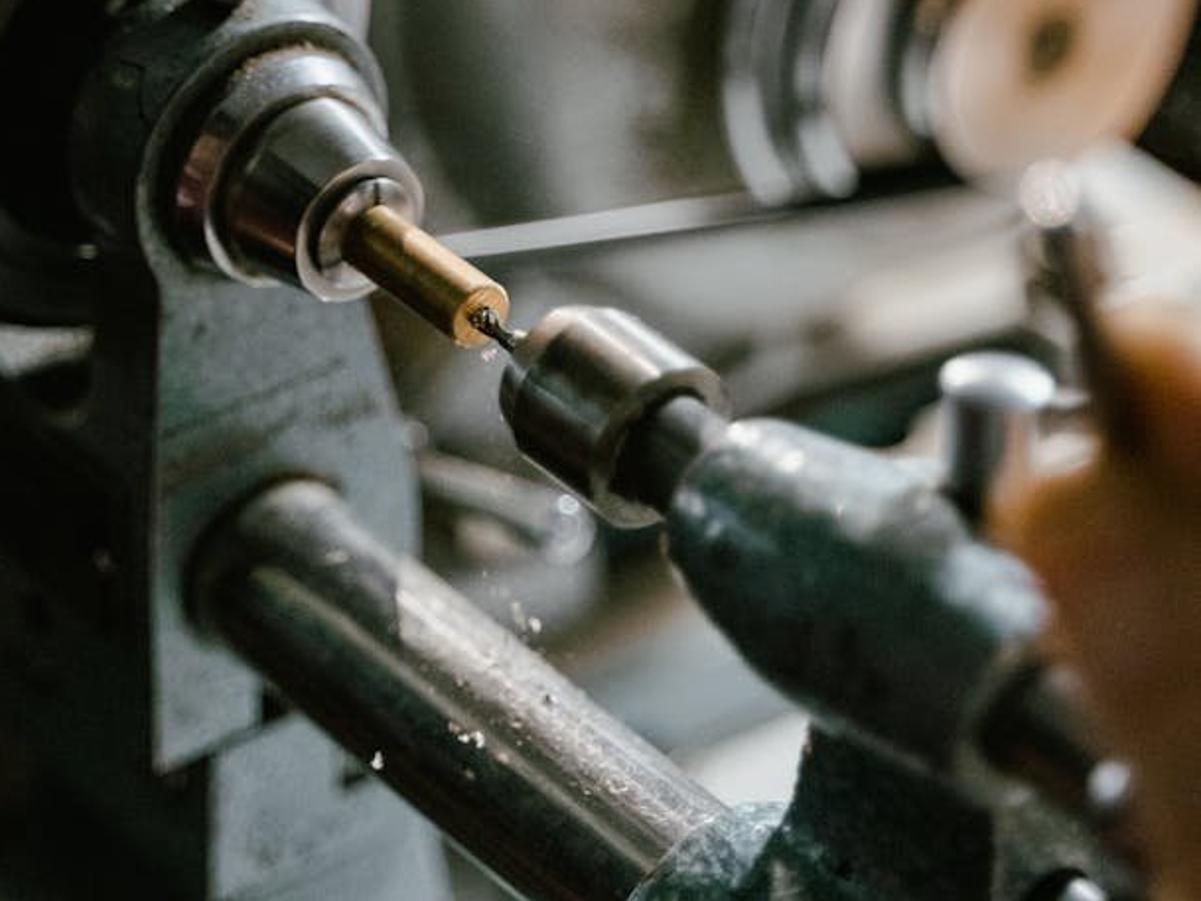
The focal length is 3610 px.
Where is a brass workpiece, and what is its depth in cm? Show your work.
Pixel: (424, 275)
Edges: (352, 223), (499, 324)
Apparent size = sqrt((499 - 352)^2 + (324 - 223)^2) = 178 px
Physical size: about 2.1 cm
Distance = focal length * physical size / apparent size = 3610 * 2.1 / 178 = 42.6 cm
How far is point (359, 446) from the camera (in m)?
0.47
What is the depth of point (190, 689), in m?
0.47
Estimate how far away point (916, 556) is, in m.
0.36
